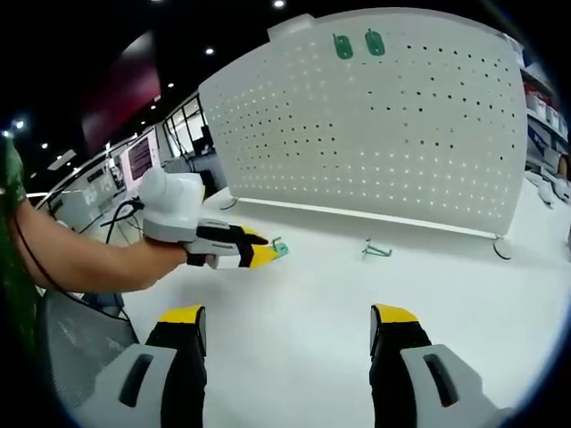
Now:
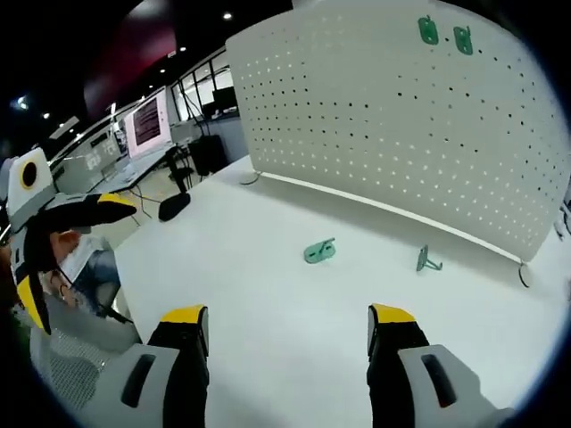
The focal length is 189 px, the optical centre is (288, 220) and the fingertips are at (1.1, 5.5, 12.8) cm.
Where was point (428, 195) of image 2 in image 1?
[400, 196]
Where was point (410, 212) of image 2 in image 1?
[384, 215]
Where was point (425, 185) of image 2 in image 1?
[395, 187]
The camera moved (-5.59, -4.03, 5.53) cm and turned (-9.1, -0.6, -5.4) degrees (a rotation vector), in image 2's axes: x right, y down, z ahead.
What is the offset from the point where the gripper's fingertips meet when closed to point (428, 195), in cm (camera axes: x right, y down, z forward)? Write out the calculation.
Match in image 1: (400, 196)
Lens distortion: too large to triangulate
Depth by eye: about 24.4 cm
Right of the camera: about 22.9 cm
Down from the camera: about -4.0 cm
From the fingertips = (right, down, depth) - fingertips = (22.9, -4.0, 24.4) - (1.1, 5.5, 12.8) = (21.8, -9.5, 11.6) cm
Between the fingers? no
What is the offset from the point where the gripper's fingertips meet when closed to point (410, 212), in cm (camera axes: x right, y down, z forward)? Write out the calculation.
Match in image 1: (384, 215)
Lens distortion: too large to triangulate
Depth by eye: about 28.3 cm
Right of the camera: about 21.6 cm
Down from the camera: about -1.4 cm
From the fingertips = (right, down, depth) - fingertips = (21.6, -1.4, 28.3) - (1.1, 5.5, 12.8) = (20.5, -6.9, 15.5) cm
Between the fingers? no
